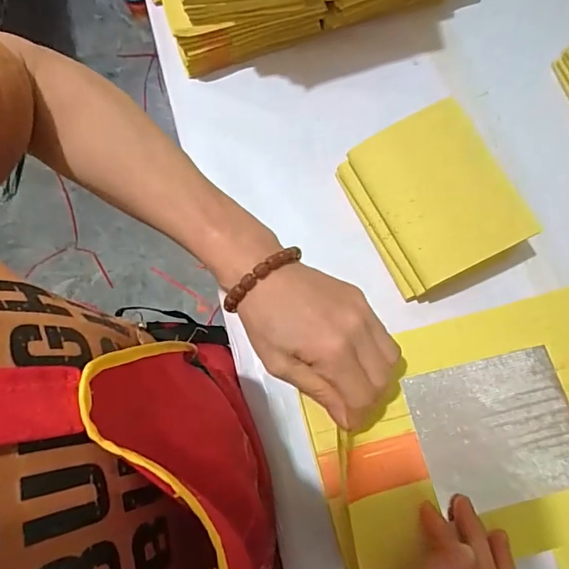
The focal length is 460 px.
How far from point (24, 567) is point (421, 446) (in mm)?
238

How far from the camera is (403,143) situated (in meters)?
0.432

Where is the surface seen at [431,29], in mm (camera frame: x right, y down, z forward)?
(179, -311, 567)

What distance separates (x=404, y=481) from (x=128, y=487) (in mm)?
184

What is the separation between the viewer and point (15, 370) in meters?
0.158

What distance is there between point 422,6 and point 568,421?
0.489 meters

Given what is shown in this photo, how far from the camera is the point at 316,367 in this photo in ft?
0.840

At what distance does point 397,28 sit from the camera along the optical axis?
57.1 centimetres

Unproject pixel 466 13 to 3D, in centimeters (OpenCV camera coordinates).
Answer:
(26.1, -38.9, 66.5)

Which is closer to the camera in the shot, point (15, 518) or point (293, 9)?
point (15, 518)

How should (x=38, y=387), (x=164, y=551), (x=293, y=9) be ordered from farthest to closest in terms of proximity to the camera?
(x=293, y=9)
(x=164, y=551)
(x=38, y=387)

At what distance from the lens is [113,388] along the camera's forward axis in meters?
0.193

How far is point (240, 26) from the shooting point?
0.487 m

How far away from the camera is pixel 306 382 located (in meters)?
0.273

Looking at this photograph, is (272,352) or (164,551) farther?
(272,352)

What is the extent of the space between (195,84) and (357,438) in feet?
1.450

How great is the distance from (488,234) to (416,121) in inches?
4.93

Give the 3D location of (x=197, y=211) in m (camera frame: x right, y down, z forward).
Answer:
(-0.053, -0.045, 0.284)

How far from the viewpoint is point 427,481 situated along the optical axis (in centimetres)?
29.7

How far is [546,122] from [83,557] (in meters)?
0.827

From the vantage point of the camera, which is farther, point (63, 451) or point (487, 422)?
point (487, 422)

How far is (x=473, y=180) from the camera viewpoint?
1.339 feet

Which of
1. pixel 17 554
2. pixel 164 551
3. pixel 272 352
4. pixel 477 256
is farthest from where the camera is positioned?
pixel 477 256
